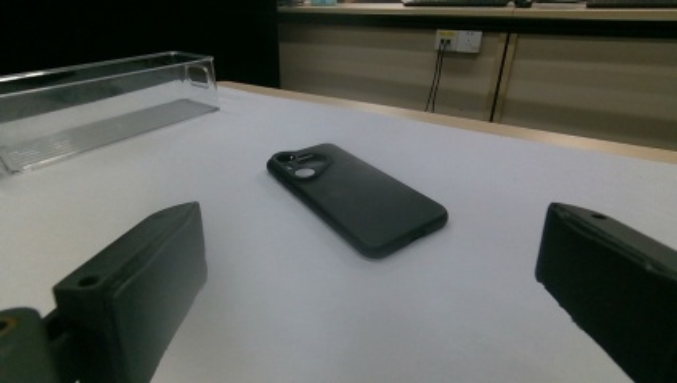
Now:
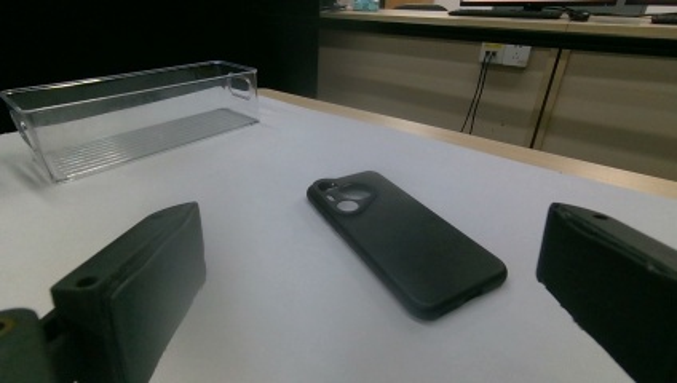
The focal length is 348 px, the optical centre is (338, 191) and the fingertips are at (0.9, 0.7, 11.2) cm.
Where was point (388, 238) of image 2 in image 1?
[341, 195]
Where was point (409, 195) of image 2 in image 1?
[361, 160]
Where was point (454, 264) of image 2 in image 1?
[400, 211]
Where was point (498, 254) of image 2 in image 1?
[440, 201]
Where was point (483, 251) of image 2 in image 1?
[426, 199]
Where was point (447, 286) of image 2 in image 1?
[394, 228]
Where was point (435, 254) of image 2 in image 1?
[383, 205]
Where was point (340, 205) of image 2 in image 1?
[298, 172]
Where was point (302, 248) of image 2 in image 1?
[263, 211]
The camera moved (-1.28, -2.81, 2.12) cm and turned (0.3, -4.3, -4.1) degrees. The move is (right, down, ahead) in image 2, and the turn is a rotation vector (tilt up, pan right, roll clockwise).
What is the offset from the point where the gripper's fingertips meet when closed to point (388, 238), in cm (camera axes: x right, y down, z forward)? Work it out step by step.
In image 1: (341, 195)
Lens distortion: small
Without the rotation = (341, 195) rotated by (-0.3, 4.3, 4.1) degrees = (367, 198)
Disparity in y = 198 - 238 = -40 px
Pixels from centre = 198 - 191 = 7 px
Depth = (focal length × move down - pixels from centre × move ahead) / disparity = (348 × (-2.81) - 7 × 2.12) / (-40) = (-977.88 - 14.84) / (-40) = -992.72 / (-40) = 24.8 cm
Right of the camera = (x - centre x) × depth / focal length = (388 - 338) × 24.8 / 348 = 3.6 cm
Down from the camera = (y - centre y) × depth / focal length = (238 - 191) × 24.8 / 348 = 3.3 cm
Offset = (right, down, depth) - fingertips = (3.6, 3.3, 24.8) - (0.9, 0.7, 11.2) = (2.7, 2.6, 13.6) cm
Between the fingers? no
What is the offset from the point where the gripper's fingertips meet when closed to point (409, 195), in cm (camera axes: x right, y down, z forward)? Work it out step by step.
In image 1: (361, 160)
Lens distortion: small
Without the rotation = (361, 160) rotated by (-0.3, 4.3, 4.1) degrees = (389, 164)
Disparity in y = 164 - 195 = -31 px
Pixels from centre = 164 - 191 = -27 px
Depth = (focal length × move down - pixels from centre × move ahead) / disparity = (348 × (-2.81) - (-27) × 2.12) / (-31) = (-977.88 - (-57.24)) / (-31) = -920.64 / (-31) = 29.7 cm
Right of the camera = (x - centre x) × depth / focal length = (409 - 338) × 29.7 / 348 = 6.1 cm
Down from the camera = (y - centre y) × depth / focal length = (195 - 191) × 29.7 / 348 = 0.3 cm
Offset = (right, down, depth) - fingertips = (6.1, 0.3, 29.7) - (0.9, 0.7, 11.2) = (5.2, -0.4, 18.5) cm
Between the fingers? no
